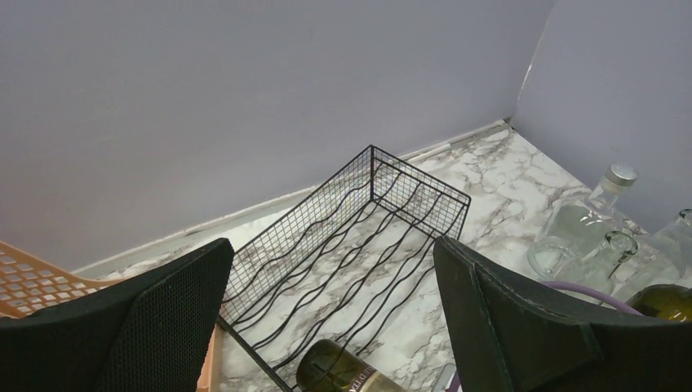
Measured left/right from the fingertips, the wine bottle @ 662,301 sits 33cm right.
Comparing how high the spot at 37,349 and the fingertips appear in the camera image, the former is lower.
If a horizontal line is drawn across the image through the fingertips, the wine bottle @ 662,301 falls below it.
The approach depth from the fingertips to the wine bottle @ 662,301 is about 7cm.
